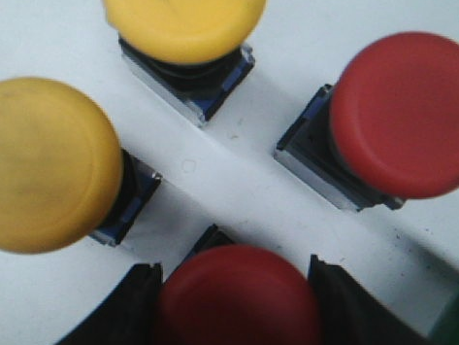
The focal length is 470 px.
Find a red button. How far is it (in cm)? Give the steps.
Position in the image: (416, 111)
Edges: (414, 32), (414, 197)
Apparent size = 197 - 32 = 165 px
Real size ~ 3.8 cm
Distance from the camera = focal length * real size / apparent size = 470 * 3.8 / 165 = 10.8 cm
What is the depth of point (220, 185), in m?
0.179
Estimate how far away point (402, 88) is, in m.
0.108
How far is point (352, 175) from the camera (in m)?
0.140
